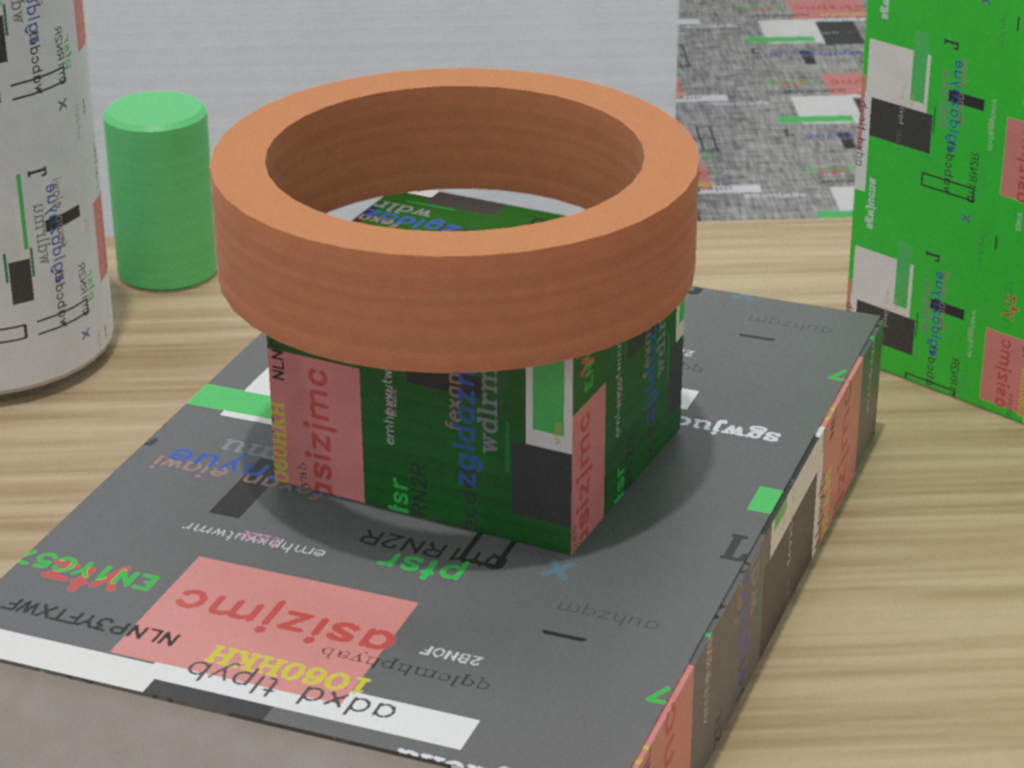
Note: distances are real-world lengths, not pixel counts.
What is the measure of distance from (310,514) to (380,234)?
75 millimetres

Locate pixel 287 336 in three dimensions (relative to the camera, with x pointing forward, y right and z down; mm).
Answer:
(448, -43, -9)

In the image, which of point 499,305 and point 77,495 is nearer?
point 499,305

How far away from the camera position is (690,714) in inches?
17.36

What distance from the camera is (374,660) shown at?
437 mm

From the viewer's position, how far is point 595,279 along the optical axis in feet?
1.438

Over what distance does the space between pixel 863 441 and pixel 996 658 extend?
86mm

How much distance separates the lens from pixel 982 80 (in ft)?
1.819

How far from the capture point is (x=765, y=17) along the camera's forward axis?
3013 millimetres

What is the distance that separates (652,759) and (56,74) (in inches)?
9.66

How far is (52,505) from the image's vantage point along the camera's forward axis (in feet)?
1.805

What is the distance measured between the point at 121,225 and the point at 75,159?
6.6 centimetres

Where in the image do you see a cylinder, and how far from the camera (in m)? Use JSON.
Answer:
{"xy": [160, 190], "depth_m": 0.636}

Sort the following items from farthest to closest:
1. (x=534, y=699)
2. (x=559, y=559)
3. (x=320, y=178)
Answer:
1. (x=320, y=178)
2. (x=559, y=559)
3. (x=534, y=699)

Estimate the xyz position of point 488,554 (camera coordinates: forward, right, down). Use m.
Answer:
(0.470, -0.005, 0.034)

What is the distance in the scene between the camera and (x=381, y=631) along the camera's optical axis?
17.55 inches

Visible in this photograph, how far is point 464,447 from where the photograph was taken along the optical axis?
18.43 inches

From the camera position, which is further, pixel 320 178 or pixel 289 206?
pixel 320 178
